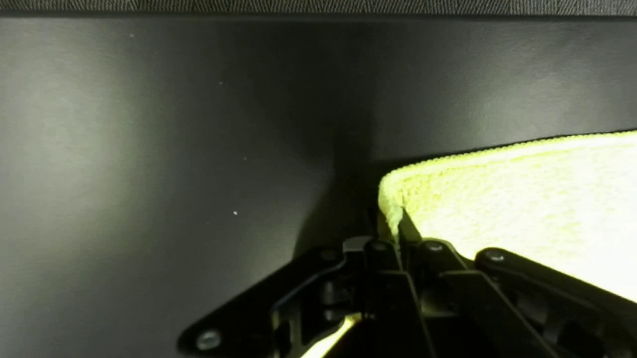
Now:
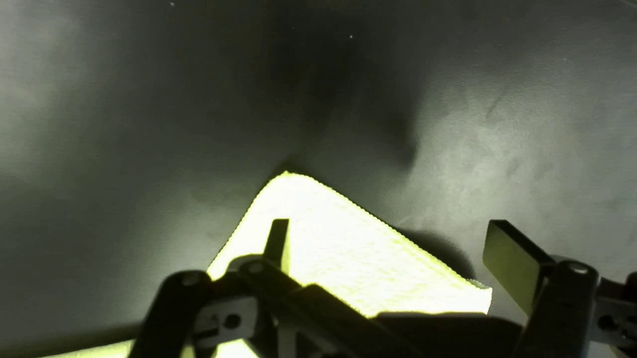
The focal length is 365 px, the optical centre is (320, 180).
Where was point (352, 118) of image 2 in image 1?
out of view
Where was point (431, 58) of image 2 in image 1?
out of view
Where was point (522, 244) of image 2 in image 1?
on the gripper
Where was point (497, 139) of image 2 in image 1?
out of view
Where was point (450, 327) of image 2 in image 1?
on the gripper
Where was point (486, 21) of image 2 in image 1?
out of view
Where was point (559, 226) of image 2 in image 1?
out of view
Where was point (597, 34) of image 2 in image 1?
out of view
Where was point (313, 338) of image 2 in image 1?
on the gripper
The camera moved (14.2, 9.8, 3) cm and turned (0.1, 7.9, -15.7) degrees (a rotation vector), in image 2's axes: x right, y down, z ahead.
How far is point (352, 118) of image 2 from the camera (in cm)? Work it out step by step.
Same point in image 1: out of view, so can't triangulate
Depth by eye: about 18.6 cm
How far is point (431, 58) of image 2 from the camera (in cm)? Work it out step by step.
Same point in image 1: out of view, so can't triangulate
Depth by eye: about 17.7 cm
